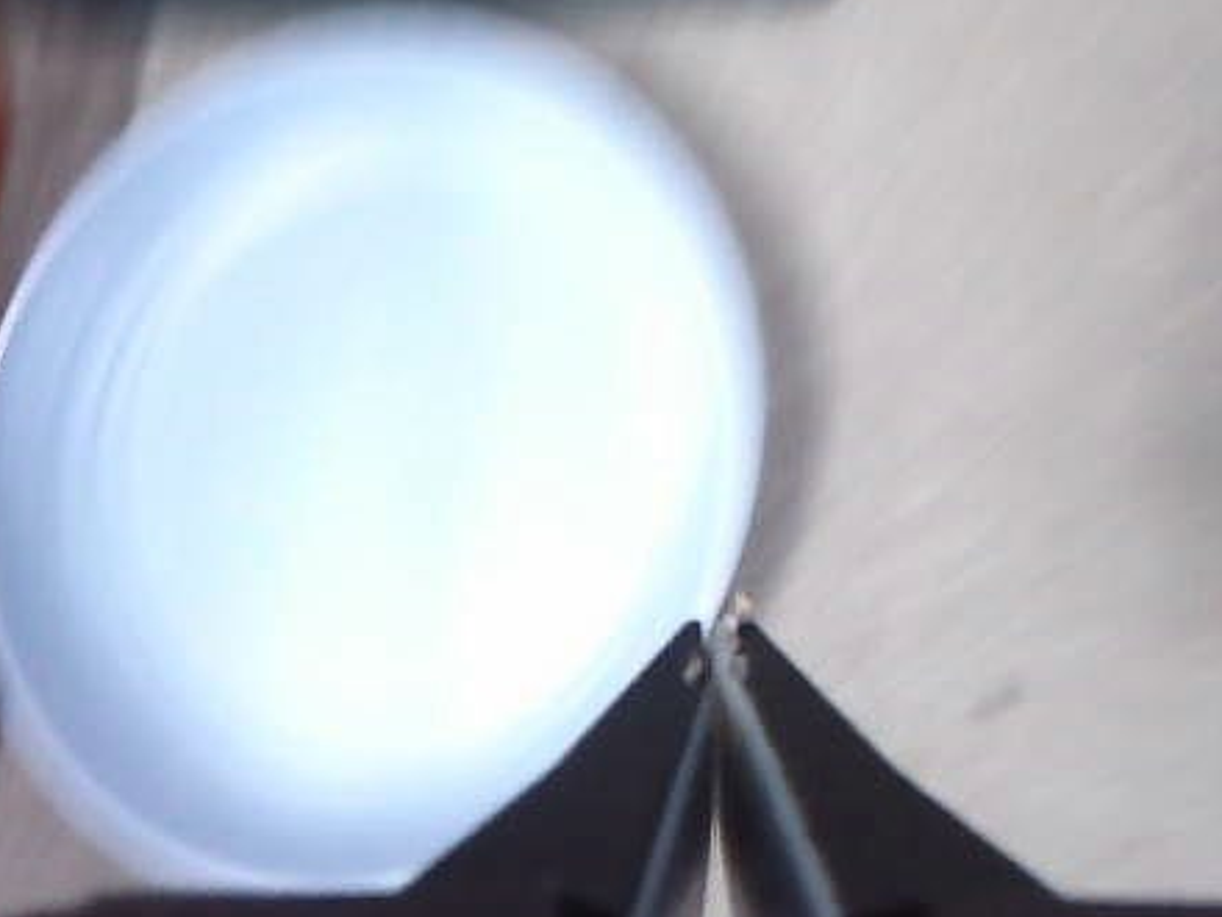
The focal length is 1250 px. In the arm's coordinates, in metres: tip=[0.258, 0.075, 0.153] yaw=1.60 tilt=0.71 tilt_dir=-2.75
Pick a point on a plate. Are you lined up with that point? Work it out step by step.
Plate: at (367, 434)
Going straight down, the gripper lands at: (921, 746)
Error right in the picture: about -0.130 m
Error up in the picture: about 0.073 m
Picture right, in the arm's axes = (cos(yaw), sin(yaw)) = (cos(1.60), sin(1.60)) = (-0.029, 1.000)
Picture up, in the arm's axes = (-sin(yaw), cos(yaw)) = (-1.000, -0.029)
Move = error right * picture right + error up * picture up = -0.130 * (-0.029, 1.000) + 0.073 * (-1.000, -0.029) = (-0.069, -0.132) m
Goal = tip + move = (0.258, 0.075) + (-0.069, -0.132) = (0.189, -0.057) m
Length of the move = sqrt((-0.069)^2 + (-0.132)^2) = 0.149 m
Lined up (within 0.02 m)? 0.149 >= 0.02, so no
